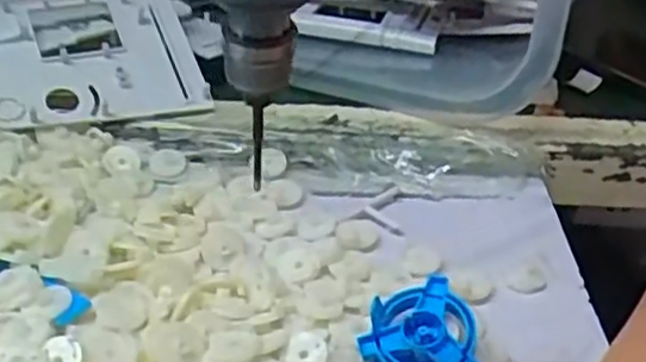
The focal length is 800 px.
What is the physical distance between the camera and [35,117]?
50.1 cm

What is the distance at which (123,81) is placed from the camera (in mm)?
537

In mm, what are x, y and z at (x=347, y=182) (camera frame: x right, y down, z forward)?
(16, 1, 513)

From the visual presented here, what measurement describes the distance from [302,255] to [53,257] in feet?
0.426

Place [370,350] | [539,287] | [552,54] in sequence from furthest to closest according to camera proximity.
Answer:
[552,54] → [539,287] → [370,350]

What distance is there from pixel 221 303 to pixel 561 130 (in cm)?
28.2

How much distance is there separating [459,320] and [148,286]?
153 millimetres

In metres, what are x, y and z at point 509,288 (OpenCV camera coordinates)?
(0.099, 0.057, 0.427)

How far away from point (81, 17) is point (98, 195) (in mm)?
169

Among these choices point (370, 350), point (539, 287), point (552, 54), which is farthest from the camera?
point (552, 54)

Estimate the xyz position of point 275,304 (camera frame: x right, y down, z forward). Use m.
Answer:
(-0.023, 0.061, 0.396)

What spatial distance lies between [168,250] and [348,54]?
10.21 inches

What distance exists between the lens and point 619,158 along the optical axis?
0.542 metres

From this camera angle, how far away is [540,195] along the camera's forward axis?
1.647ft

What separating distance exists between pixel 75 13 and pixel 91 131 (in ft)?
0.366

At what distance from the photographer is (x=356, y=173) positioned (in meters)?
0.514

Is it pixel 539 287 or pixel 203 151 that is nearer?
pixel 539 287

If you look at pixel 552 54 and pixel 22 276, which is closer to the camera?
pixel 22 276

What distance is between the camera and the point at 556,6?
48.7cm

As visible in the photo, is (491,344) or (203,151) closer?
(491,344)

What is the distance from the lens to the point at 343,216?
473 mm

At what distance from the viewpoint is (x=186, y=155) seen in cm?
52.4

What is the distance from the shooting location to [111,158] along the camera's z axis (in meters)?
0.503
